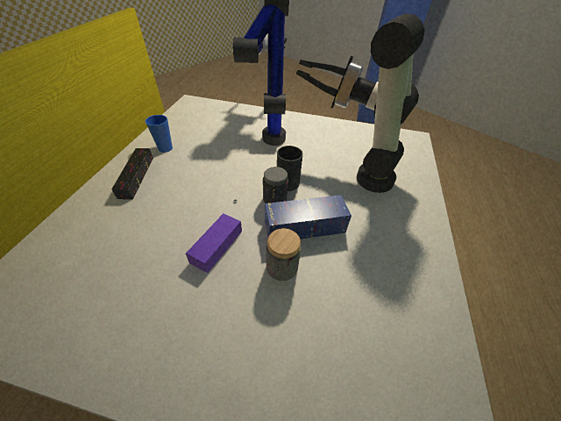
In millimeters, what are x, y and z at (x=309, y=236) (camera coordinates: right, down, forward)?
(73, 65, 685)

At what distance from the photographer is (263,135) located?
0.950 meters

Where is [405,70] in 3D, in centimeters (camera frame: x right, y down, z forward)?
(27.8, -31.1, 60.9)

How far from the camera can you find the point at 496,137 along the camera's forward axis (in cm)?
229.7

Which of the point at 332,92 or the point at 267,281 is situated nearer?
the point at 267,281

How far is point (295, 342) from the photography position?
0.521 metres

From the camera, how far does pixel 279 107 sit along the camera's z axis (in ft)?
2.832

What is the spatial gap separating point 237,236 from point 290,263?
0.606ft

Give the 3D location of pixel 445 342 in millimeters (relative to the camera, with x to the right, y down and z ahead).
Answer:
(320, 255, 531)

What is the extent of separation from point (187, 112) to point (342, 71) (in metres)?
0.652

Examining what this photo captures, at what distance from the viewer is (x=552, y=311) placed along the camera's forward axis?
4.194 feet

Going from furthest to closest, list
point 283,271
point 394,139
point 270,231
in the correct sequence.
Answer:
point 394,139, point 270,231, point 283,271

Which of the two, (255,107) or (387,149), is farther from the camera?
(255,107)

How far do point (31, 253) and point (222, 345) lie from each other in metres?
0.500

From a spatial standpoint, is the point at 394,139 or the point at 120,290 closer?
the point at 120,290

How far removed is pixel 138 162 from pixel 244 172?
0.310m

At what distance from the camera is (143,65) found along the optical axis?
3.628 ft

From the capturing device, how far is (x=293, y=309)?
564 millimetres

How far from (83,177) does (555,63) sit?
111.40 inches

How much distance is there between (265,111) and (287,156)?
0.190 m

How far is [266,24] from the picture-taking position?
77.4cm

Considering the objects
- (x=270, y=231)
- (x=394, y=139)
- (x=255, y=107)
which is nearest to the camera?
(x=270, y=231)

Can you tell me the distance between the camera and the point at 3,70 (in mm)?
661
